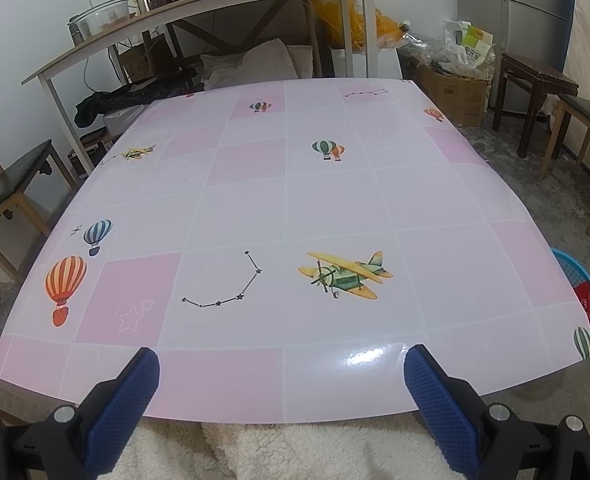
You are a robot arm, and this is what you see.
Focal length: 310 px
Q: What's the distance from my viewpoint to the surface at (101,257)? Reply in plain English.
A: From the viewpoint of this photo, the surface at (101,257) is 28.6 cm away.
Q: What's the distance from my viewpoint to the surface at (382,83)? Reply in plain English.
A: From the viewpoint of this photo, the surface at (382,83) is 54.7 cm away.
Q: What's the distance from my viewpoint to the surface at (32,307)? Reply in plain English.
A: From the viewpoint of this photo, the surface at (32,307) is 24.6 cm away.
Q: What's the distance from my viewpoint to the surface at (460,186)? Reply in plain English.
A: From the viewpoint of this photo, the surface at (460,186) is 29.8 cm away.
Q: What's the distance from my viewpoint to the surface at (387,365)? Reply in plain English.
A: From the viewpoint of this photo, the surface at (387,365) is 18.0 cm away.
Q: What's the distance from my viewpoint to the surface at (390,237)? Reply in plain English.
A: From the viewpoint of this photo, the surface at (390,237) is 25.7 cm away.
